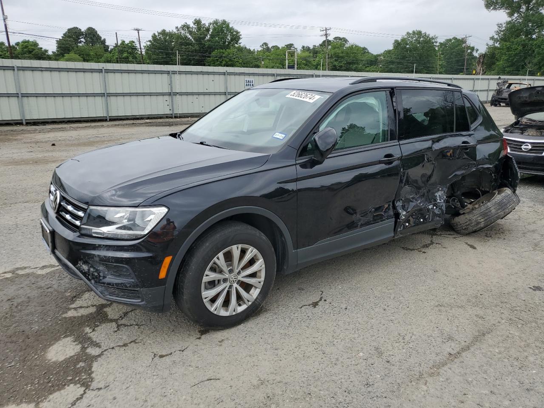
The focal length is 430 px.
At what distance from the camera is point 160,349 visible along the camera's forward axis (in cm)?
286

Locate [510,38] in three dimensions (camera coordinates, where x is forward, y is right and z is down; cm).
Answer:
(7435, 4094, -2846)

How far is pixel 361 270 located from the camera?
4136mm

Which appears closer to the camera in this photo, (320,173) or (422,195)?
(320,173)

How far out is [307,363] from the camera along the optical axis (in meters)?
2.73

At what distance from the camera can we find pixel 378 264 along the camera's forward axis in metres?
4.28

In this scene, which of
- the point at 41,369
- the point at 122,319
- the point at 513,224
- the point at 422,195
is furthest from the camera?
the point at 513,224

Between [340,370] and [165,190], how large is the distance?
1565mm

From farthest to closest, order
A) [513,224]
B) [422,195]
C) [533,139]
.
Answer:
1. [533,139]
2. [513,224]
3. [422,195]

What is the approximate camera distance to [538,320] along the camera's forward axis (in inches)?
129

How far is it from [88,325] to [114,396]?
829 millimetres

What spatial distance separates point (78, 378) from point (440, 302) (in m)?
2.71

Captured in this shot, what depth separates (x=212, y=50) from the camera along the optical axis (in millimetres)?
78504

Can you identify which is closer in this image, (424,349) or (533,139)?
(424,349)

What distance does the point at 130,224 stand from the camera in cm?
266

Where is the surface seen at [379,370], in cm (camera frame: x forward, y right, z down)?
(267, 66, 103)

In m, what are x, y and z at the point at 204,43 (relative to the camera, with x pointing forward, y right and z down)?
(77.94, -12.12, -28.98)

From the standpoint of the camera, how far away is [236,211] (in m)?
2.95

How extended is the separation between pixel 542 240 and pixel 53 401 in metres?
5.07

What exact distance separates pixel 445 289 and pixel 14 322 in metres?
3.42

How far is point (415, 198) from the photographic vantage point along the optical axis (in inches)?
163

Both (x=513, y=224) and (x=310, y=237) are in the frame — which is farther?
(x=513, y=224)

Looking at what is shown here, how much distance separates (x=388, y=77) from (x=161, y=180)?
2.69 m
